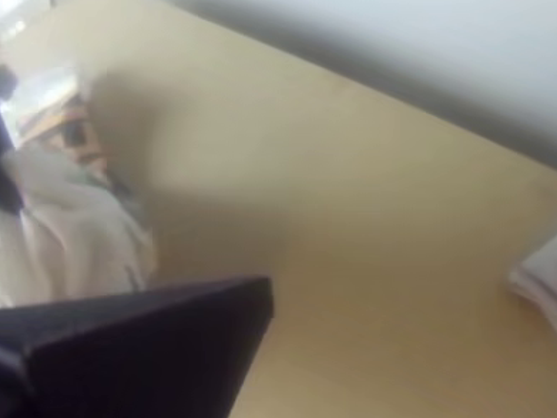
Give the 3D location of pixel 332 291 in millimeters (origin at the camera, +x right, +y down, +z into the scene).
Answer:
(49, 77, 452)

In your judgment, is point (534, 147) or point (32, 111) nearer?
point (32, 111)

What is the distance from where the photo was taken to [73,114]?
1.784ft

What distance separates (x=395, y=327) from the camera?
1.392 ft

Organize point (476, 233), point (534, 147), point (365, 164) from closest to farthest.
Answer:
point (476, 233) < point (365, 164) < point (534, 147)

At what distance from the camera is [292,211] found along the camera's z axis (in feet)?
1.668

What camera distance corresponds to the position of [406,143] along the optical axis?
21.52 inches

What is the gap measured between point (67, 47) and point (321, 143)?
0.479 meters

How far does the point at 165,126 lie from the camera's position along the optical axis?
0.599 m

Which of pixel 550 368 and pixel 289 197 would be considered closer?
pixel 550 368

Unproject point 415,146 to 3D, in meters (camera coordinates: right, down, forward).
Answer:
(0.156, -0.072, 0.544)

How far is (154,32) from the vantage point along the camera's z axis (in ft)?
2.377

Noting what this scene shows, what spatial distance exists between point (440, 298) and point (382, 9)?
20.05 inches

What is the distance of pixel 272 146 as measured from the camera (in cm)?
56.2

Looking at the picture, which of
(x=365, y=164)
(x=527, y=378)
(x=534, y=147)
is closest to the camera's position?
(x=527, y=378)

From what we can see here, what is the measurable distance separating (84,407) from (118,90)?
0.655m

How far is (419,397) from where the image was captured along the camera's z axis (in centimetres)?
38.4

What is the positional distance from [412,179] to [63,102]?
1.442 ft

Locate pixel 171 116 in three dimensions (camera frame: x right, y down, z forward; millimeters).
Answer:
(-140, -112, 608)

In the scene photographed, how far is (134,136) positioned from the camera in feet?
1.951

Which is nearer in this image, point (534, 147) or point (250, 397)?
point (250, 397)

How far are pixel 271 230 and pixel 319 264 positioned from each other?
0.062 metres
